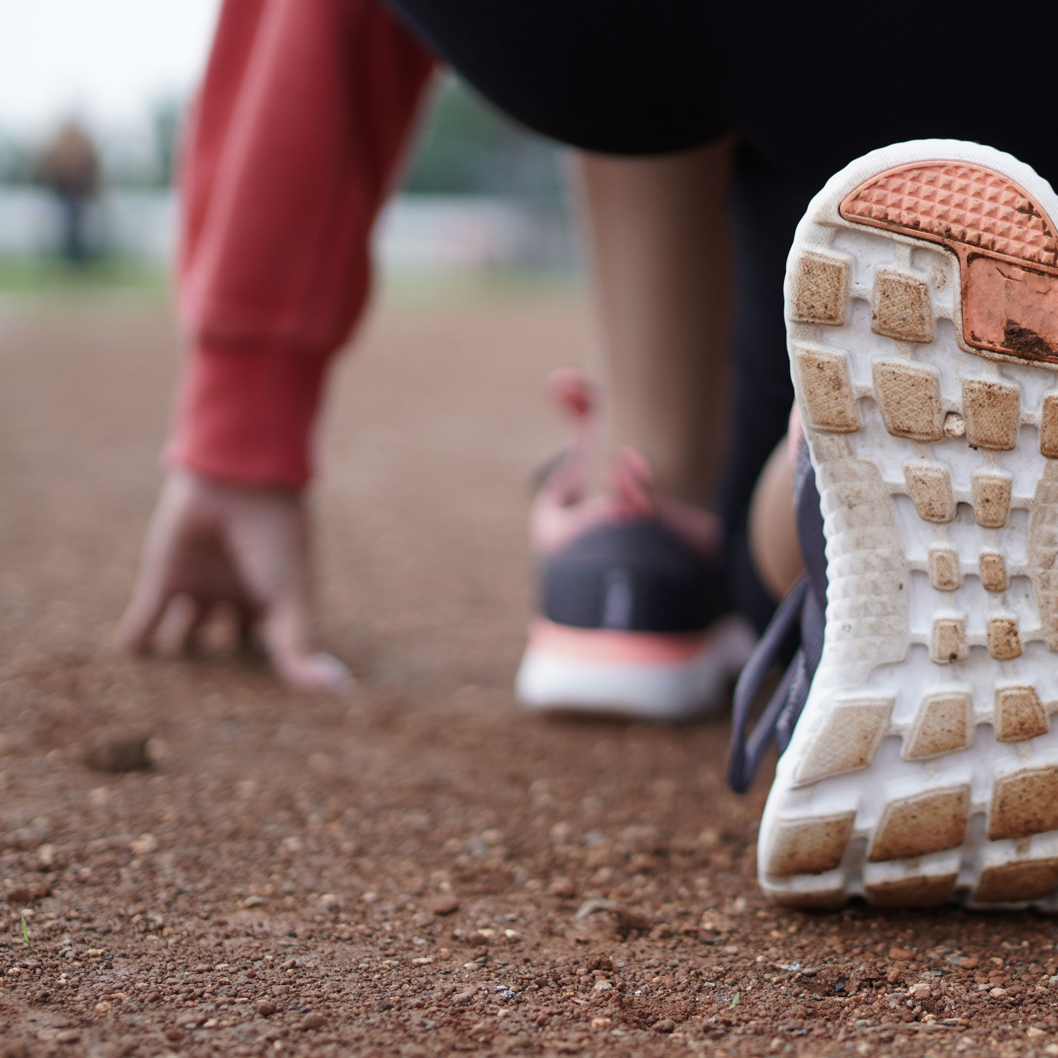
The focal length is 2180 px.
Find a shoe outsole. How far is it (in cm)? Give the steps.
Position in the image: (955, 552)
Endpoints: (939, 140), (967, 902)
Span in pixels = √((967 − 939)² + (902 − 140)²) = 763 px
True span ≈ 24.0 cm
Distance = focal length × true span ÷ span in pixels = 2180 × 24.0 ÷ 763 = 68.6 cm
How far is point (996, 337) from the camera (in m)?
0.677
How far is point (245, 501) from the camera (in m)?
0.975
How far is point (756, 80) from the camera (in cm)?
72.5
